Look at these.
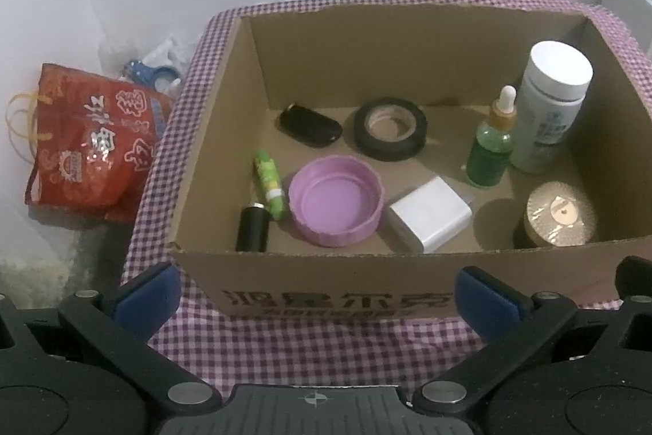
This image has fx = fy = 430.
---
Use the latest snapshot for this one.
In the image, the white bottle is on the right.
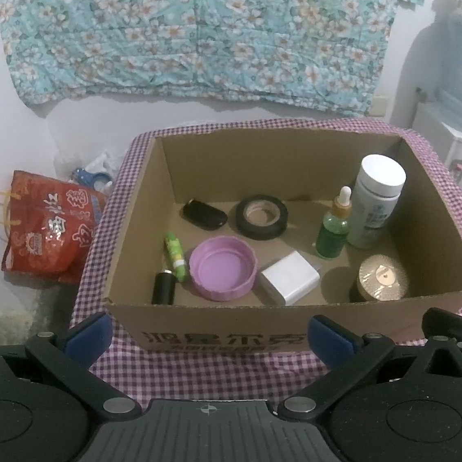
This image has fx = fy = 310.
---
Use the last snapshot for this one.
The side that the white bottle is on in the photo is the right.
